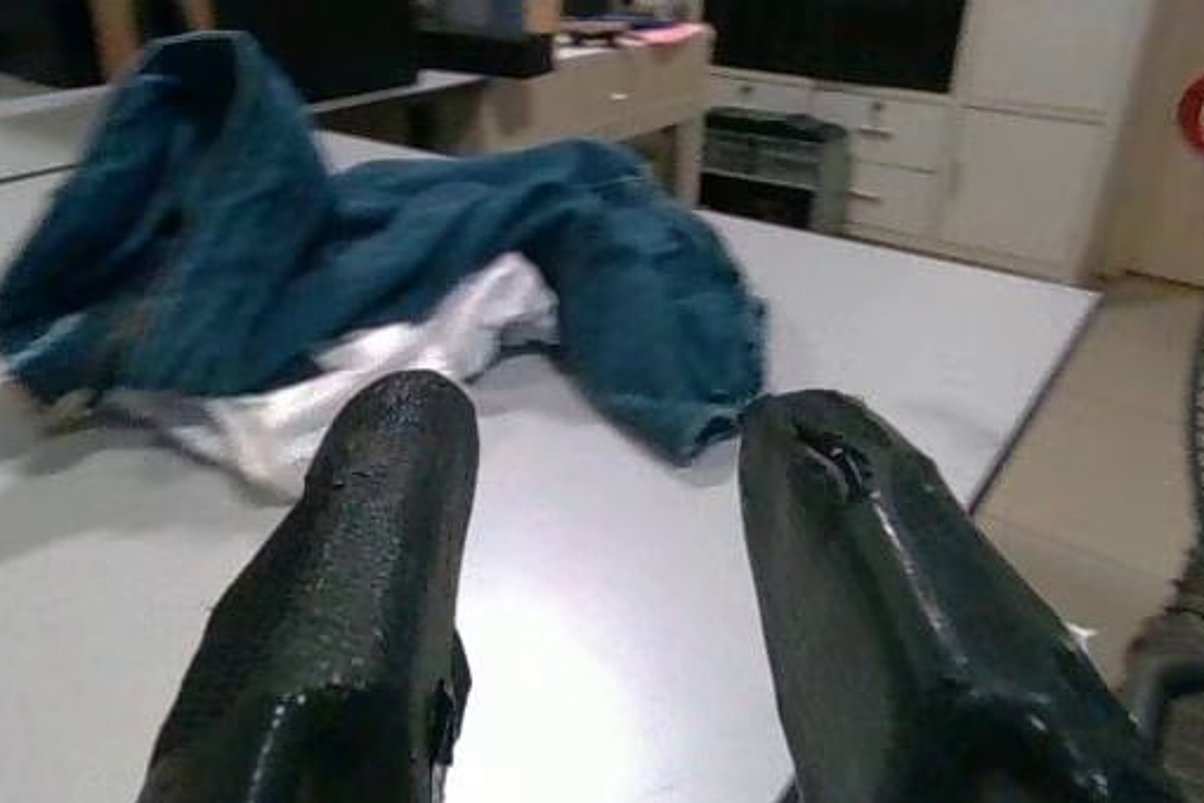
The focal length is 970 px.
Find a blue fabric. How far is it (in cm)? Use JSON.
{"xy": [199, 256], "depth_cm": 35.3}
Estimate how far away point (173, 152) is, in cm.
39.6
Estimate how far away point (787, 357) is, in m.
0.466
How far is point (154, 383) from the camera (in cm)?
34.9
